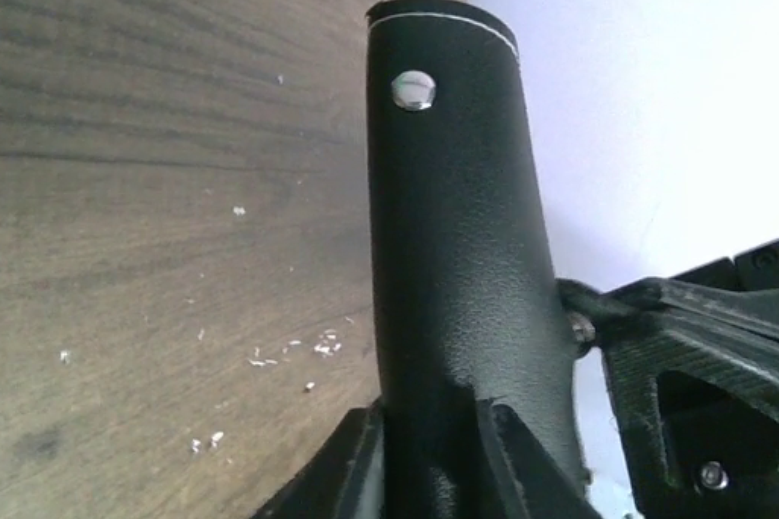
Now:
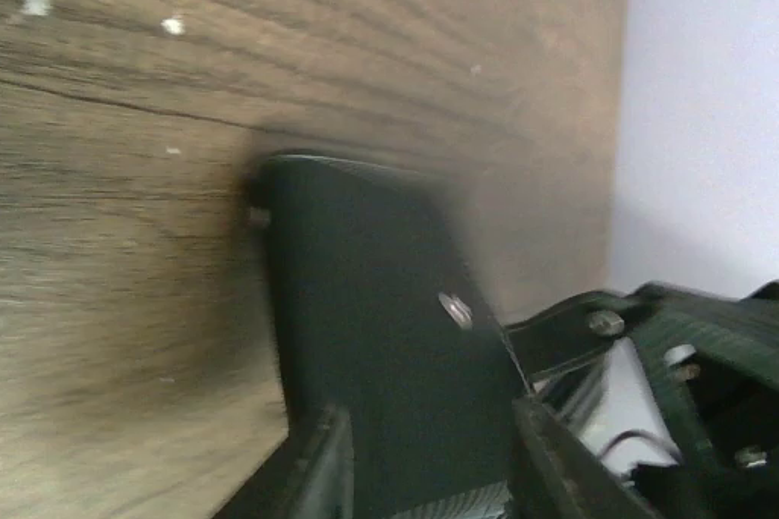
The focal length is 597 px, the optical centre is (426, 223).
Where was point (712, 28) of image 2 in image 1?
[547, 30]
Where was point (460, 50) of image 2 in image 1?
[260, 60]
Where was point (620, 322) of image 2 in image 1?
moved
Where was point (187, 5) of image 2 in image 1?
out of view
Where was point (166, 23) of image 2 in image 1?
out of view
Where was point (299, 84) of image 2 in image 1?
[44, 103]
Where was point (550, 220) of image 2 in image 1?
hidden
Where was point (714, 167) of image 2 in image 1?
[555, 160]
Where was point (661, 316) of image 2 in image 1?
moved
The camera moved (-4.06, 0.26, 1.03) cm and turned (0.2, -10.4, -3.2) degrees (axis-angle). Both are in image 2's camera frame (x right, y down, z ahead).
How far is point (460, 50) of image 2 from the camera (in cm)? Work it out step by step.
Same point in image 1: (260, 60)
Lens distortion: small
Corrected for the turn = (260, 60) rotated by (-0.2, 10.4, 3.2) degrees = (381, 62)
Disparity in x = 381 - 460 = -79 px
Pixels from centre = 381 - 426 = -45 px
Depth = (focal length * move right - pixels from centre * move ahead) / disparity = (597 * (-4.06) - (-45) * 1.03) / (-79) = (-2423.82 - (-46.35)) / (-79) = -2377.47 / (-79) = 30.1 cm
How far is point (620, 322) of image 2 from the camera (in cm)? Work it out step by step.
Same point in image 1: it moved, so can't triangulate
Depth: about 17.8 cm
